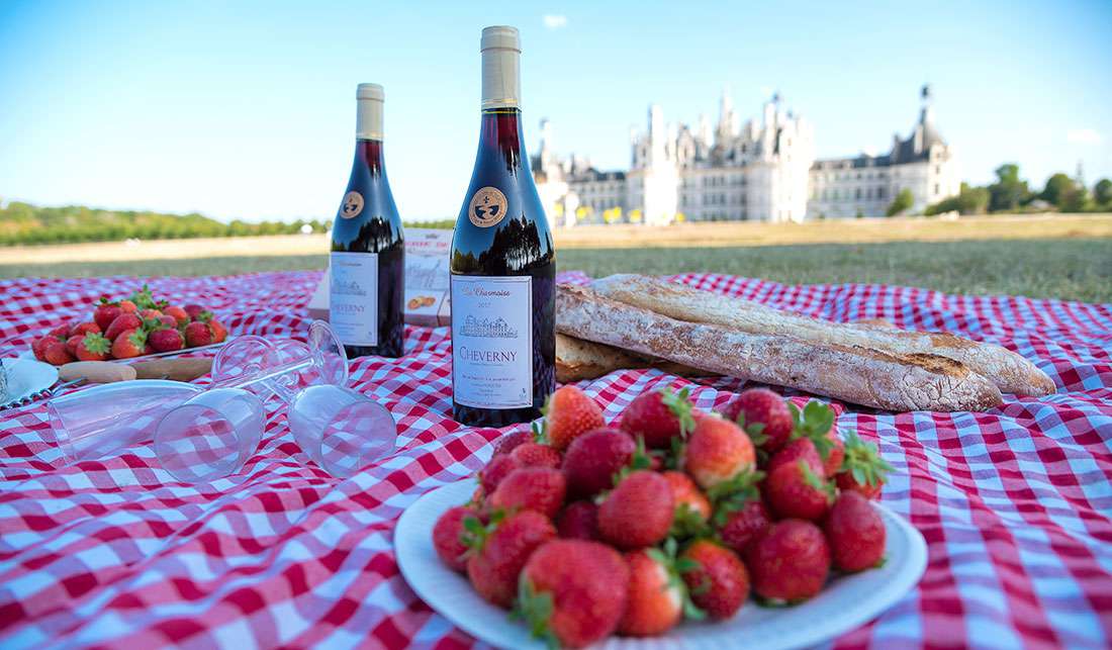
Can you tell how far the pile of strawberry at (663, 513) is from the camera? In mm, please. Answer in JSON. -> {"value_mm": 528}
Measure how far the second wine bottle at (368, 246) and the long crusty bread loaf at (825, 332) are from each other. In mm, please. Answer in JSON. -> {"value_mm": 446}
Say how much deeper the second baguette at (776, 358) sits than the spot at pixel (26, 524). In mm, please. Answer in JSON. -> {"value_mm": 300}
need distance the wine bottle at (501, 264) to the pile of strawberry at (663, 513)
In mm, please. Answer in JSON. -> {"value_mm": 376}
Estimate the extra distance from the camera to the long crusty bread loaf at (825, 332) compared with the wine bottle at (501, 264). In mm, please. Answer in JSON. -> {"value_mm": 166}
